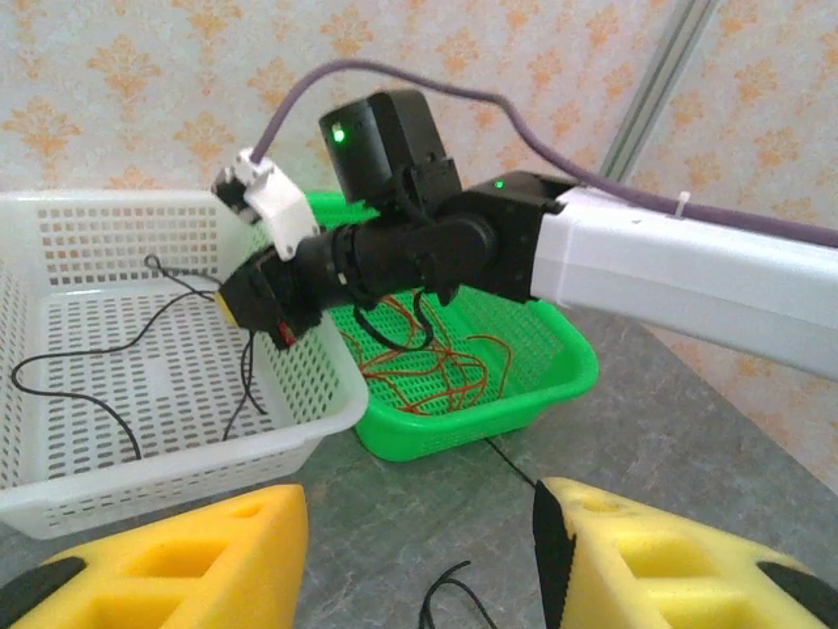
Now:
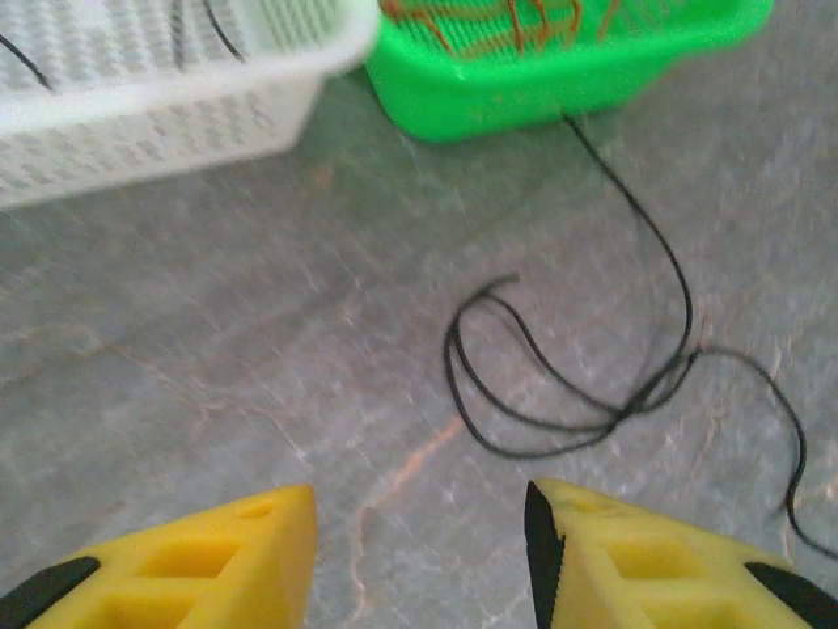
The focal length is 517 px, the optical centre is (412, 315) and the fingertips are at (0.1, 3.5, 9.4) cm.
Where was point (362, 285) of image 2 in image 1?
[352, 577]
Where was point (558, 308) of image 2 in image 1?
[503, 587]
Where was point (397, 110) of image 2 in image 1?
[372, 444]
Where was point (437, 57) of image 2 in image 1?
[404, 417]
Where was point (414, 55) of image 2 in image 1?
[388, 415]
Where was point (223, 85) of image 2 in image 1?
[254, 447]
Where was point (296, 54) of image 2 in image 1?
[310, 424]
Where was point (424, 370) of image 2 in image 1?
out of view
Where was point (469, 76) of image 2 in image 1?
[423, 425]
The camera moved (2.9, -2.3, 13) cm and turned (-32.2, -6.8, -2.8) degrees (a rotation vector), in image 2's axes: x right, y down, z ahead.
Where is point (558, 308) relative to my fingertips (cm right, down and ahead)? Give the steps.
In image 1: (503, 587)
Lens distortion: small, but the parallax is too slight for a reliable depth
Depth ~ 31.4 cm
Right of the camera = (x - centre x) * depth / focal length = (558 - 412) * 31.4 / 517 = 8.9 cm
Down from the camera = (y - centre y) * depth / focal length = (308 - 315) * 31.4 / 517 = -0.4 cm
Offset = (right, down, depth) - fingertips = (8.9, -0.4, 31.4) - (0.1, 3.5, 9.4) = (8.8, -3.9, 22.0) cm
Is that point where the fingertips would close? no
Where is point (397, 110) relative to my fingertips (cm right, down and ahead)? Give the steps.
In image 1: (372, 444)
Lens distortion: small
Without the rotation = (372, 444) rotated by (32.2, 6.8, 2.8) degrees = (436, 144)
Parallax in x = 436 - 397 = 39 px
Pixels from centre = 436 - 412 = 24 px
Depth = (focal length * move right - pixels from centre * move ahead) / parallax = (517 * 2.9 - 24 * 13) / 39 = (1499.3 - 312) / 39 = 1187.3 / 39 = 30.4 cm
Right of the camera = (x - centre x) * depth / focal length = (397 - 412) * 30.4 / 517 = -0.9 cm
Down from the camera = (y - centre y) * depth / focal length = (110 - 315) * 30.4 / 517 = -12.1 cm
Offset = (right, down, depth) - fingertips = (-0.9, -12.1, 30.4) - (0.1, 3.5, 9.4) = (-1.0, -15.6, 21.0) cm
Is that point where the fingertips would close? no
